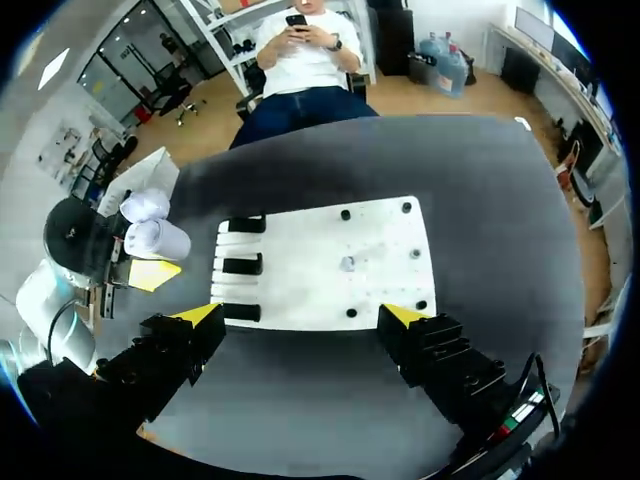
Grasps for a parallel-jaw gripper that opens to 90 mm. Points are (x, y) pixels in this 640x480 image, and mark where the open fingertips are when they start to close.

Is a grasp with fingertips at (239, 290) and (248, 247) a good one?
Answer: Yes

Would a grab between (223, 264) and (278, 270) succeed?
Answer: Yes

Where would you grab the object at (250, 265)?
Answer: [[248, 283], [250, 253]]

